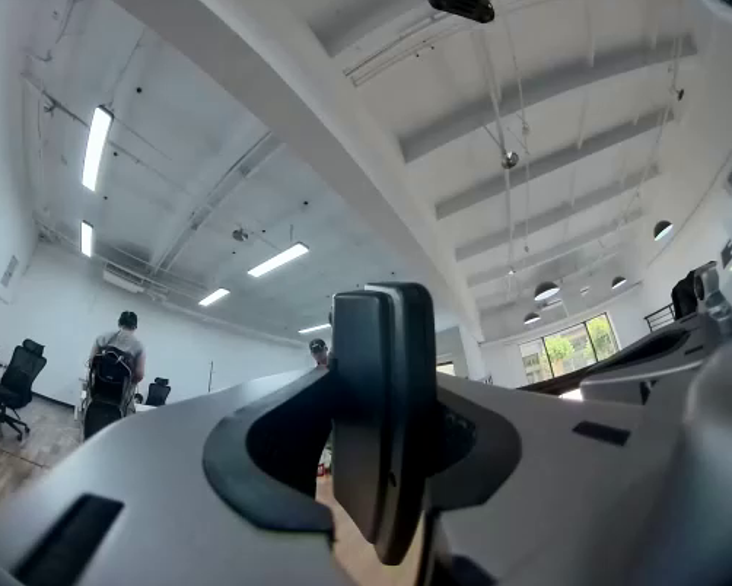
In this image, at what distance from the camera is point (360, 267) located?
5.08 m

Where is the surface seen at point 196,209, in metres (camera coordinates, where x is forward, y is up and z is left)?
(2.707, 1.236, 2.636)

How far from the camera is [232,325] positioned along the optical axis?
595.2 centimetres

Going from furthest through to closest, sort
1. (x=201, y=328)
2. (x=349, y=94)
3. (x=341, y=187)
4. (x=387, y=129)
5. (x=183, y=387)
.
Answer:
(x=201, y=328), (x=183, y=387), (x=387, y=129), (x=349, y=94), (x=341, y=187)

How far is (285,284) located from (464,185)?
4.65m

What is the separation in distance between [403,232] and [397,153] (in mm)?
1360

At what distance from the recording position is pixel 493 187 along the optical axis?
3.19 m

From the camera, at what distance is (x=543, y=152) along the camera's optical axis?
2.51 m

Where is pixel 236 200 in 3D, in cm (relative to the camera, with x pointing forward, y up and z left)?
(287.7, 138.9, 199.2)

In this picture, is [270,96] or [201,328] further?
[201,328]

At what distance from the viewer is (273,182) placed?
2.71 meters

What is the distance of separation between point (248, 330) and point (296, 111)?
22.258ft

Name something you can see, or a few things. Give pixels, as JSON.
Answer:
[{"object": "thin upright slab", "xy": [385, 432]}]

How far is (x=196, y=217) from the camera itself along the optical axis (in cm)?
290.5

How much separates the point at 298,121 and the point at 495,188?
3.58 m

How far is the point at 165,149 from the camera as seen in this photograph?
5.707 feet

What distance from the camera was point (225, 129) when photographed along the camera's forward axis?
1754 millimetres

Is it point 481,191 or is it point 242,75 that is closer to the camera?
point 242,75
